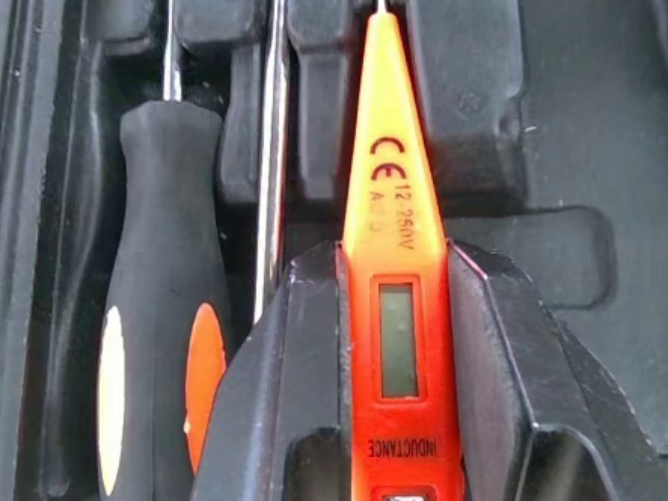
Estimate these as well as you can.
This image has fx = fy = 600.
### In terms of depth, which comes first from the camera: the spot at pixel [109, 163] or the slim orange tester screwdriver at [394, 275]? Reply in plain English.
Of the spot at pixel [109, 163] and the slim orange tester screwdriver at [394, 275], the one in front from the camera's view is the slim orange tester screwdriver at [394, 275].

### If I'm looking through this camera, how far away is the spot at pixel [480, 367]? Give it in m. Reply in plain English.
In camera coordinates, the spot at pixel [480, 367] has a depth of 0.073 m.

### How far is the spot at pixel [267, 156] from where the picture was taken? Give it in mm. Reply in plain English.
From the viewpoint of this photo, the spot at pixel [267, 156] is 106 mm away.

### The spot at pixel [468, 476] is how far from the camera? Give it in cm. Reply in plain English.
The distance between the lens and the spot at pixel [468, 476] is 8.0 cm.

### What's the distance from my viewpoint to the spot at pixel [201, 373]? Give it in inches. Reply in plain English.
The estimated depth of the spot at pixel [201, 373] from the camera is 3.9 in.

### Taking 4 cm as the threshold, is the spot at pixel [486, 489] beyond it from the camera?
yes

